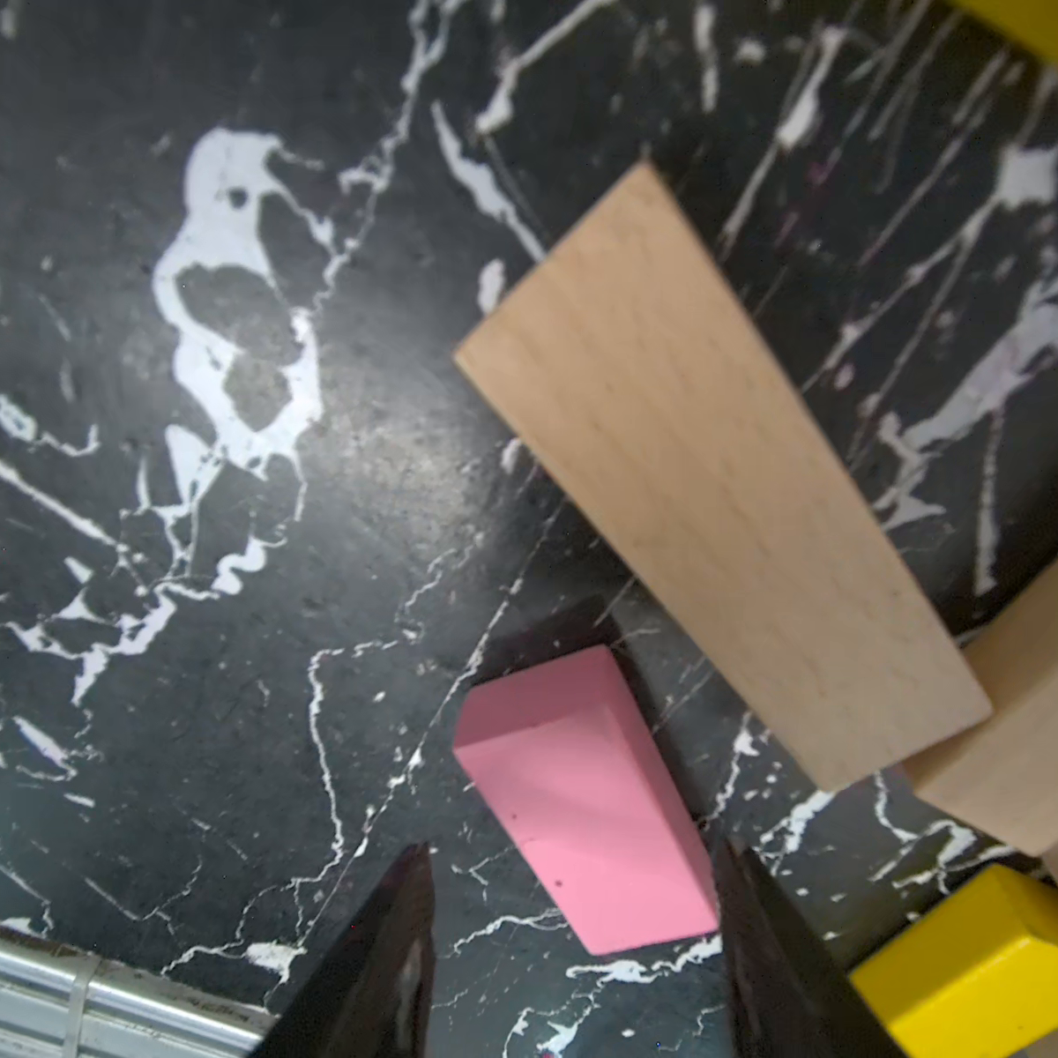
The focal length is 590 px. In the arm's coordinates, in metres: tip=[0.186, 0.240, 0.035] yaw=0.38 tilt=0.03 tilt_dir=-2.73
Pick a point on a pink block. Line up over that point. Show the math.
Pink block: at (583, 805)
Going straight down, the gripper lands at: (585, 816)
Error right in the picture ≈ 0.000 m
Error up in the picture ≈ 0.002 m
Picture right, in the arm's axes = (cos(yaw), sin(yaw)) = (cos(0.38), sin(0.38)) = (0.929, 0.371)
Picture up, in the arm's axes = (-sin(yaw), cos(yaw)) = (-0.371, 0.929)
Move = error right × picture right + error up × picture up = 0.000 × (0.929, 0.371) + 0.002 × (-0.371, 0.929) = (-0.001, 0.002) m
New position = tip + move = (0.186, 0.240) + (-0.001, 0.002) = (0.185, 0.242) m
Distance to move = √((-0.001)² + 0.002²) = 0.002 m
Lined up before moving (within 0.02 m)? 0.002 < 0.02, so yes
